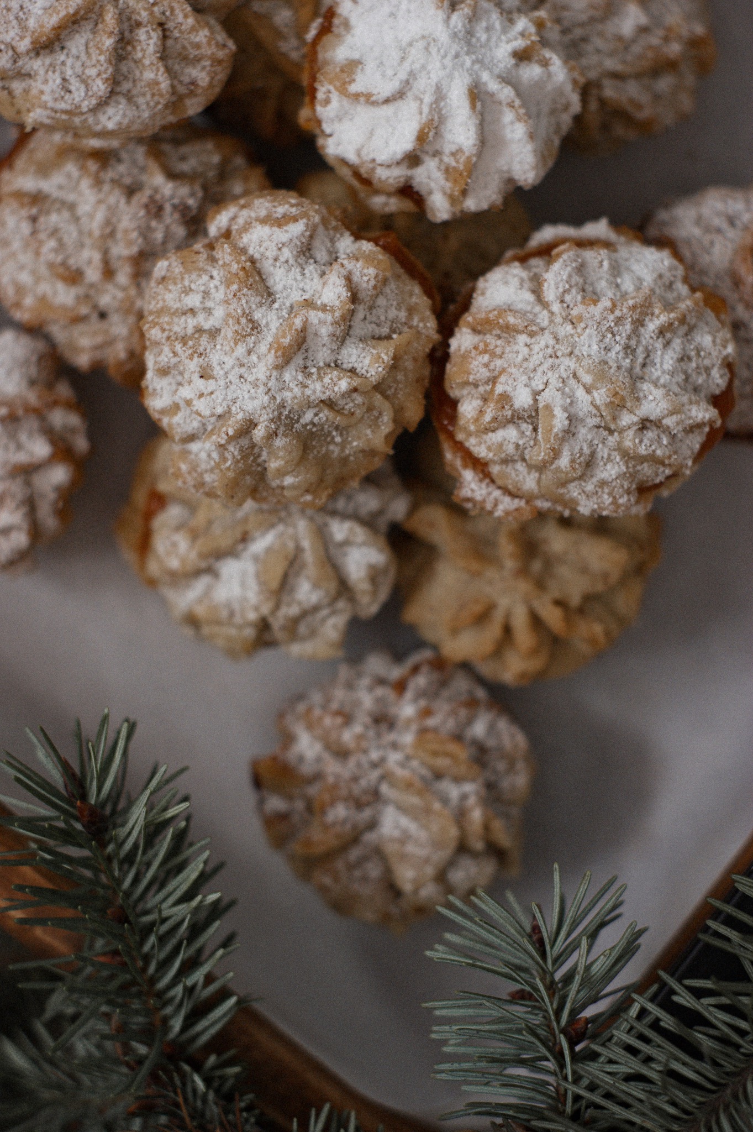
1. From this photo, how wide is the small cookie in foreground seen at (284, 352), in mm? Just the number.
41
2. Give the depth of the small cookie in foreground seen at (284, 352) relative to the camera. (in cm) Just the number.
19
